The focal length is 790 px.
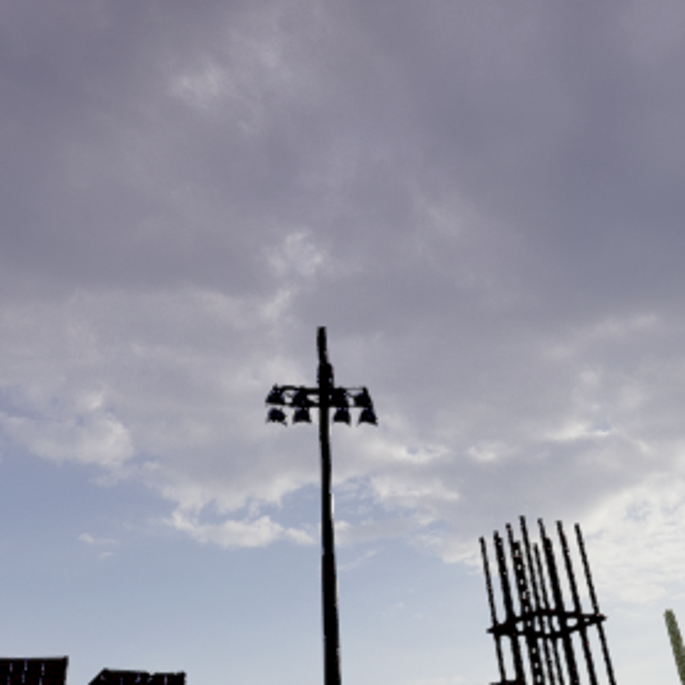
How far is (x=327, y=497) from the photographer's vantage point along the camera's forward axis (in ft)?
61.8

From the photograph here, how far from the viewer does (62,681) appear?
22742 mm

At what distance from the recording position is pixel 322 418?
19768 millimetres

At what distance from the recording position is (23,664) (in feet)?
74.3

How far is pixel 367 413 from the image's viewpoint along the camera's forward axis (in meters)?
20.4

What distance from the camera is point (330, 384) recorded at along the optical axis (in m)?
19.9

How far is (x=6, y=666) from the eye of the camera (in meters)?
22.5
